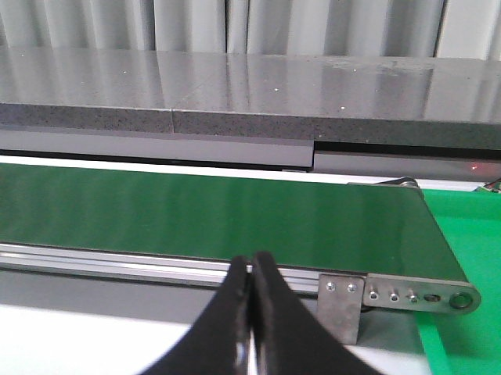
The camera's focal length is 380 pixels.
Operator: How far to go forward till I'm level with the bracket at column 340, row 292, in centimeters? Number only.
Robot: 15.3
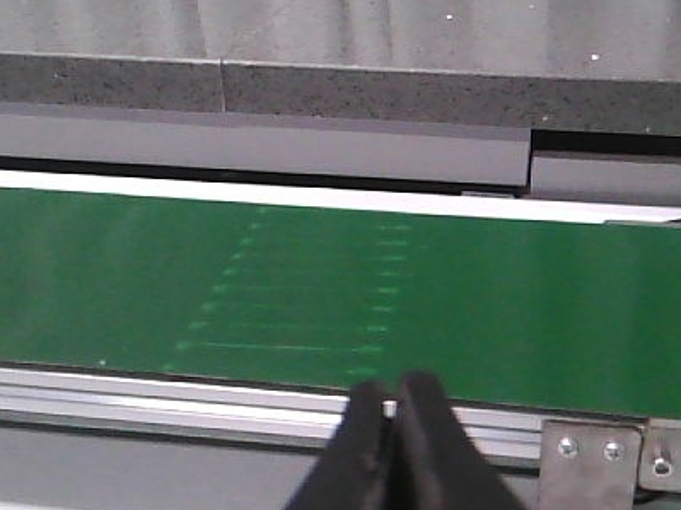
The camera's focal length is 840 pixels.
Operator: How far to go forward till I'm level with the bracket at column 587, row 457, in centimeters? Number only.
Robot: 15.2
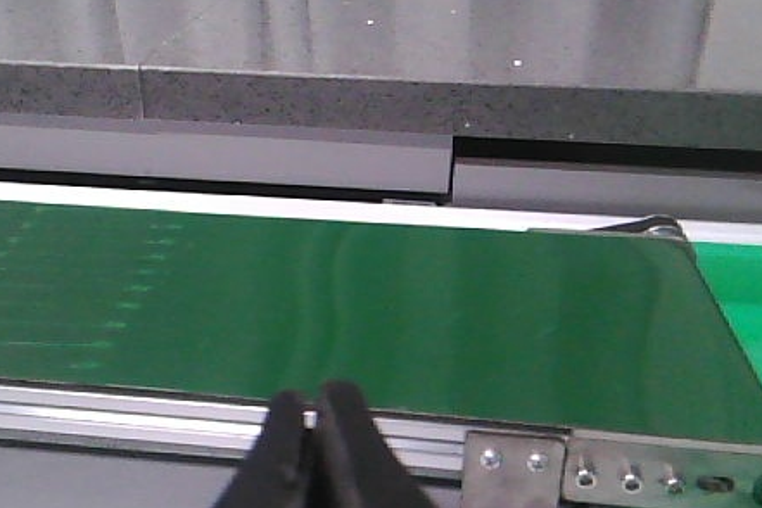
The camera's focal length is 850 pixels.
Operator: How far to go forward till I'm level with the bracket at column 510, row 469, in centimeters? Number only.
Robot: 15.2
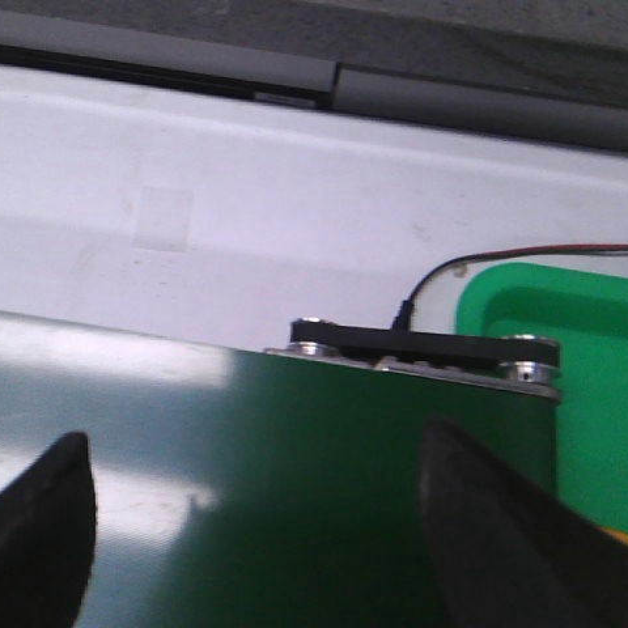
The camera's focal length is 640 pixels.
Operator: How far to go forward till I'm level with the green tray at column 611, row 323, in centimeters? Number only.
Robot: 22.5
